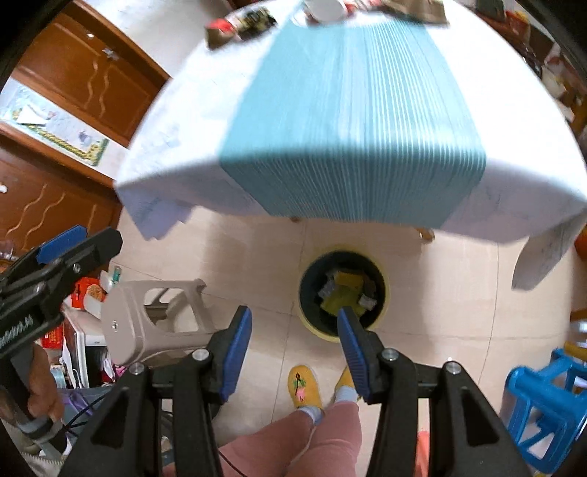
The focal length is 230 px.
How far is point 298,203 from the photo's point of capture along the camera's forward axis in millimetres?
235

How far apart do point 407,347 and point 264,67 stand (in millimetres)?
798

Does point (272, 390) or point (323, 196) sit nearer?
point (323, 196)

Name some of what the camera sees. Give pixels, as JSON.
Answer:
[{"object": "blue stool", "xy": [543, 396]}, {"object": "beige plastic stool", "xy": [154, 319]}]

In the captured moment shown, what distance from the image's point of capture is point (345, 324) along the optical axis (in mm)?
92

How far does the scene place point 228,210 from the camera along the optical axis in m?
0.29

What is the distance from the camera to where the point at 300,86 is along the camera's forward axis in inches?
6.66

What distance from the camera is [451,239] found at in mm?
645

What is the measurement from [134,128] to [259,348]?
206.6cm

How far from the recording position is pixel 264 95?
181 mm

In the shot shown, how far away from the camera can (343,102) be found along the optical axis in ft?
0.49

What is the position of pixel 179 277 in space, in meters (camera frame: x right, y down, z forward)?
(-0.568, 0.125, 0.998)

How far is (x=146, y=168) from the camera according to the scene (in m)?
0.23

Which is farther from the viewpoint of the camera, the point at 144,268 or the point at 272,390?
the point at 144,268

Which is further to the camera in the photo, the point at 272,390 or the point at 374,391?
the point at 272,390

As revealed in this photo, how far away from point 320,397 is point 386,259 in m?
0.54

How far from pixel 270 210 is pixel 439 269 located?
0.65 m

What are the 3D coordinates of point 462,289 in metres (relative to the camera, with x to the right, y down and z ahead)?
(0.572, 0.126, 0.600)
